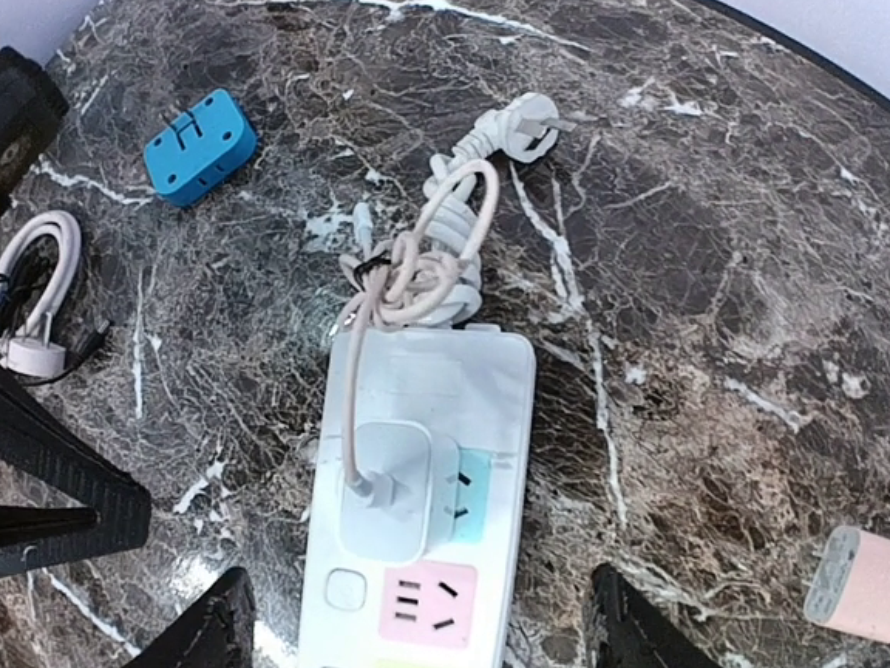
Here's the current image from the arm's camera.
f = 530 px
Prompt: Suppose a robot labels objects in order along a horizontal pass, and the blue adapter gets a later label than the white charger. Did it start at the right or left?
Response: right

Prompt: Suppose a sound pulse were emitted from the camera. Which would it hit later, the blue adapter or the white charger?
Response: the blue adapter

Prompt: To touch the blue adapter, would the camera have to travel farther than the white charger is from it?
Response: yes

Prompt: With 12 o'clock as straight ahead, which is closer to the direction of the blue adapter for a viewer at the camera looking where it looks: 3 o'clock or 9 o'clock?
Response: 9 o'clock

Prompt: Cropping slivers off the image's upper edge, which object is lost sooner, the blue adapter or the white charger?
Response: the blue adapter

